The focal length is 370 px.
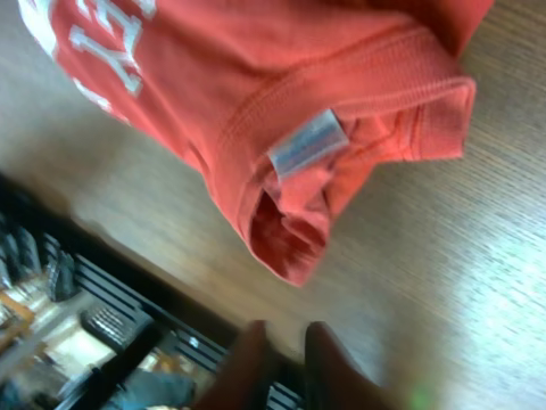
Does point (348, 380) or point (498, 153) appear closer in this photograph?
point (348, 380)

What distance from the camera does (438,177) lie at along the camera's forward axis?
0.188 m

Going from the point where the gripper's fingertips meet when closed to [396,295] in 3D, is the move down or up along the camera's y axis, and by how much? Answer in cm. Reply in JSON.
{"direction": "down", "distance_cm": 2.5}

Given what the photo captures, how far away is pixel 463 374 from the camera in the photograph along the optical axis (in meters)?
0.248

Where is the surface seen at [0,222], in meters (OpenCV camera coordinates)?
(-0.280, 0.018, 0.386)

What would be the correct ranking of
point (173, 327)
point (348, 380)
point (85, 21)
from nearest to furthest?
point (348, 380) → point (85, 21) → point (173, 327)

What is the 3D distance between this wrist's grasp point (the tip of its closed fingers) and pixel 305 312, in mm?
202

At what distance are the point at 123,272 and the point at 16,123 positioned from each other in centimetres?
16.4

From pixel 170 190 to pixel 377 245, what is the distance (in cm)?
16.0

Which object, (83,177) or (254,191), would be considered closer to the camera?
(254,191)

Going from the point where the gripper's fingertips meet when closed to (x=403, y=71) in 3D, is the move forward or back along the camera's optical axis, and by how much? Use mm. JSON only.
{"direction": "forward", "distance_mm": 41}

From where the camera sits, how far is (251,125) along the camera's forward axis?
163 mm

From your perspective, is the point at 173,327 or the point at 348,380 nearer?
the point at 348,380

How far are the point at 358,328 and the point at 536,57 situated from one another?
7.94 inches

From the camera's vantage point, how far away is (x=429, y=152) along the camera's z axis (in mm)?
161

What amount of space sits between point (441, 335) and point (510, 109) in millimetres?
152

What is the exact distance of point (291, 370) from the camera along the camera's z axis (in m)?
0.336

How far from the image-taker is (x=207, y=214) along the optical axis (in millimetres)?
282

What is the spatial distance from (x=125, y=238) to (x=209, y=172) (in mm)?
196

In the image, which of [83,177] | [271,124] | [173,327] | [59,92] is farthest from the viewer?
[173,327]

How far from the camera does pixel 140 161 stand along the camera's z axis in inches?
11.25

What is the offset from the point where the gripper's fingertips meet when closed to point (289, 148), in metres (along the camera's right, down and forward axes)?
(0.004, -0.059, 0.066)

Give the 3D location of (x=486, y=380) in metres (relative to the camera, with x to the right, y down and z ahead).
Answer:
(0.144, 0.119, 0.242)

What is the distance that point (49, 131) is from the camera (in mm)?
318

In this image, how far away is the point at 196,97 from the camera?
0.562 ft

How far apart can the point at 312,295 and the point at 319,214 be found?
0.355ft

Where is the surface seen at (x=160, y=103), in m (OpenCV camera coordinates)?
(-0.057, -0.052, 0.189)
